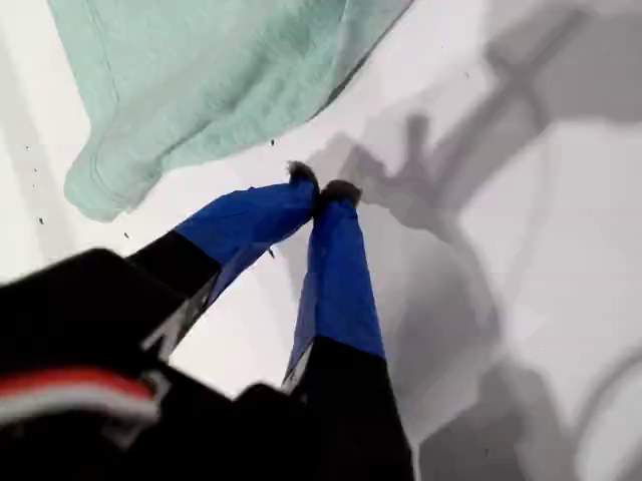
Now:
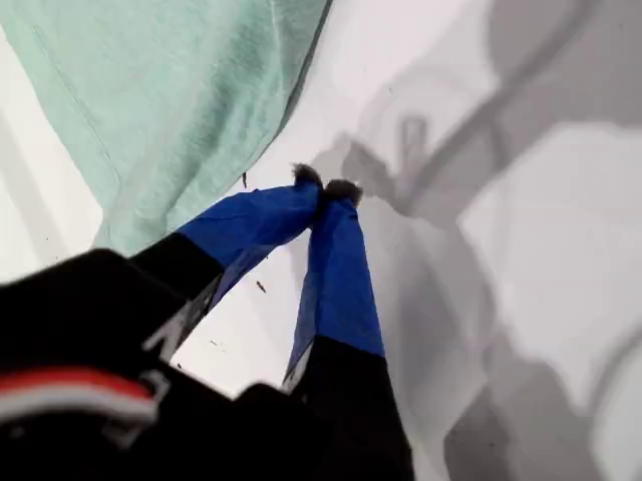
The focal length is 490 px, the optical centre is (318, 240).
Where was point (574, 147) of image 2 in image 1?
[641, 199]
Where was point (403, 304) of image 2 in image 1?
[417, 310]
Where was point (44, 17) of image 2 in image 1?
out of view
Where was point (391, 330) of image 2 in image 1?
[398, 331]
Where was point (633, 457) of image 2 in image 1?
out of view
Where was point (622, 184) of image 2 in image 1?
out of view
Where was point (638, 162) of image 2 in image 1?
out of view
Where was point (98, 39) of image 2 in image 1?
out of view
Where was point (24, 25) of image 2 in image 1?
out of view
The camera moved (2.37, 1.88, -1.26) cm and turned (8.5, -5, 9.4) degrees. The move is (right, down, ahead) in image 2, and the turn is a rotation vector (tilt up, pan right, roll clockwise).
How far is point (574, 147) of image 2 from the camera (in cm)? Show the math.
Match in image 1: (641, 199)
Lens distortion: small
With the camera's turn undone = (641, 199) rotated by (-8.5, 5, -9.4) degrees = (697, 213)
Disparity in x = 697 - 574 = 123 px
Pixels from centre = 697 - 318 = 379 px
Depth = (focal length * move right - pixels from centre * move ahead) / disparity = (490 * 2.37 - 379 * (-1.26)) / 123 = (1161.3 - (-477.54)) / 123 = 1638.84 / 123 = 13.3 cm
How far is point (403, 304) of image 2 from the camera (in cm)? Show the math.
Match in image 1: (417, 310)
Lens distortion: small
With the camera's turn undone = (417, 310) rotated by (-8.5, 5, -9.4) degrees = (483, 367)
Disparity in x = 483 - 403 = 80 px
Pixels from centre = 483 - 318 = 165 px
Depth = (focal length * move right - pixels from centre * move ahead) / disparity = (490 * 2.37 - 165 * (-1.26)) / 80 = (1161.3 - (-207.9)) / 80 = 1369.2 / 80 = 17.1 cm
